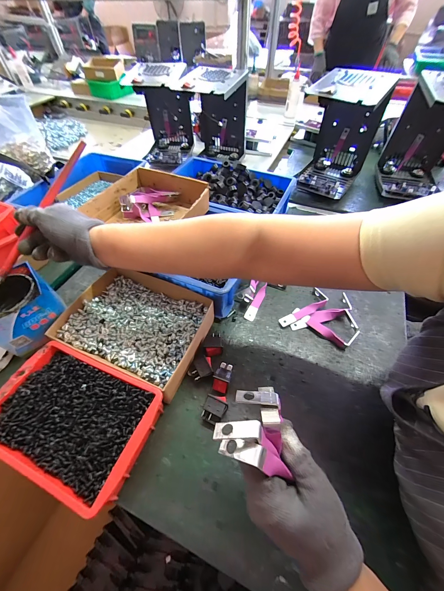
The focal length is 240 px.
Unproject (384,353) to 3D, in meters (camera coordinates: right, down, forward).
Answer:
(0.269, 0.096, 0.397)

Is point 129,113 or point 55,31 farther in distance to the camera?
point 55,31

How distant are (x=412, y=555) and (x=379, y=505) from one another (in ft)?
0.14

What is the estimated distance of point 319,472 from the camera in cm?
20.2

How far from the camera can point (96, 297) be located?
1.398 feet

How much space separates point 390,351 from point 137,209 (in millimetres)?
524

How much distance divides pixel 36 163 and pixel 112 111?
838 mm

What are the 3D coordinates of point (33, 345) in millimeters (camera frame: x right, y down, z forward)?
(-302, 80, 387)

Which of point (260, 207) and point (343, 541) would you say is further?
point (260, 207)

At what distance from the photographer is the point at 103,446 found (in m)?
0.27

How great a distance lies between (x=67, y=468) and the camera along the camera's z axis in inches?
10.54

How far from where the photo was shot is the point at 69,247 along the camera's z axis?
11.89 inches

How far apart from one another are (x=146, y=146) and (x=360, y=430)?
1096mm

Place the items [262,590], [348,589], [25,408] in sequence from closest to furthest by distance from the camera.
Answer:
[348,589]
[262,590]
[25,408]

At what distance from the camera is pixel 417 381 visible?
0.26 m

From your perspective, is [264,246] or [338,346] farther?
[338,346]

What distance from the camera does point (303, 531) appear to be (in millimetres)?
183

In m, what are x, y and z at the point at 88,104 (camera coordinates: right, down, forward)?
(-0.733, -1.050, 1.320)

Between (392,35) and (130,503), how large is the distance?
2267 mm

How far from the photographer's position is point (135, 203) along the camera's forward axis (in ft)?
1.56

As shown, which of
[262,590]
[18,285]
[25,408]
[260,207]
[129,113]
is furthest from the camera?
[129,113]

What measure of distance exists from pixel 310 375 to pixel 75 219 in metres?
0.40

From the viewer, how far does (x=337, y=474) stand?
0.965 ft
